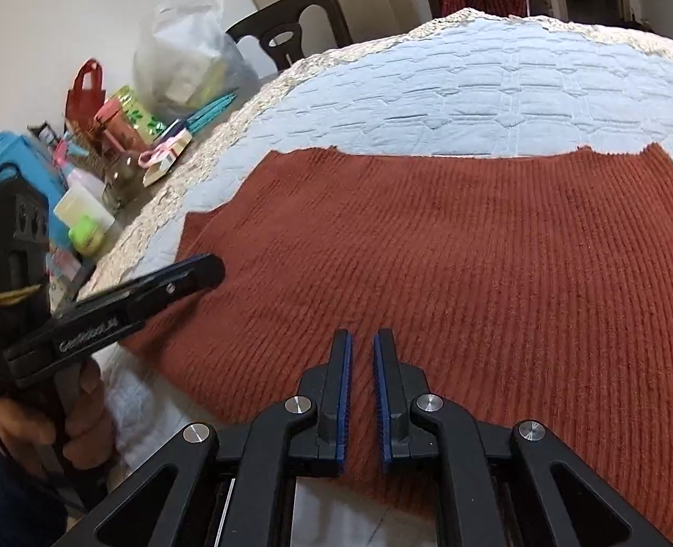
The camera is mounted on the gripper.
Query: Which is nearer in depth, the plastic bag at pixel <185, 53> or point <239, 196>?
Result: point <239, 196>
Query: depth check: the sweater at pixel <469, 262> vs point <417, 60>, which is farther
Result: point <417, 60>
Query: Figure out whether point <169, 407> or point <144, 56> is nearer the camera.
Result: point <169, 407>
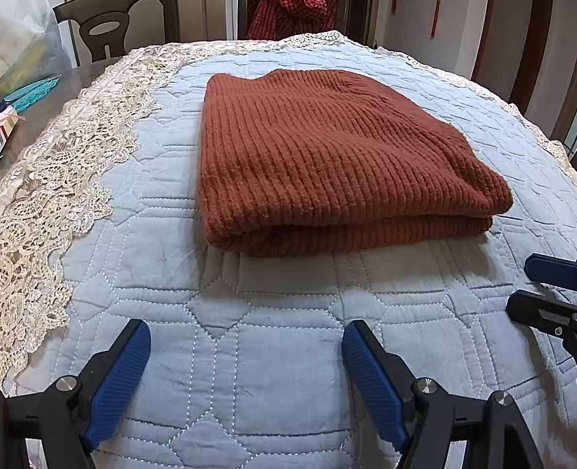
Query: Which is nearer in depth, the pale blue quilted cover at pixel <229, 345> or the rust-brown ribbed knit garment at pixel <326, 156>?
Result: pale blue quilted cover
Query: depth check: the red checked cloth at pixel <293, 1> vs point <153, 244>, which is farther
Result: red checked cloth at pixel <293, 1>
Query: Figure out whether point <177, 85> or point <379, 62> is nearer the camera.
Result: point <177, 85>
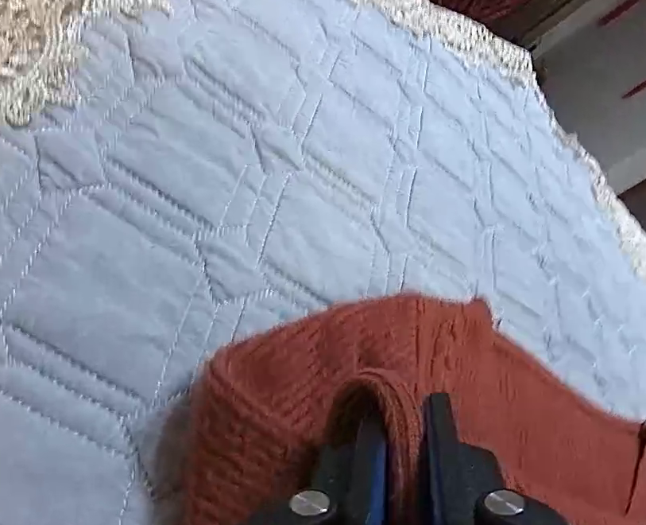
Query: Which is nearer in depth, point <59, 400> or point <136, 98>?
Result: point <59, 400>
Query: depth check: point <278, 478> vs the pale blue quilted table cover at pixel <155, 176>, which is farther
Result: pale blue quilted table cover at pixel <155, 176>
Query: Figure out whether the rust-orange knit sweater at pixel <323, 367> or point <128, 63> is nearer the camera.
Result: rust-orange knit sweater at pixel <323, 367>
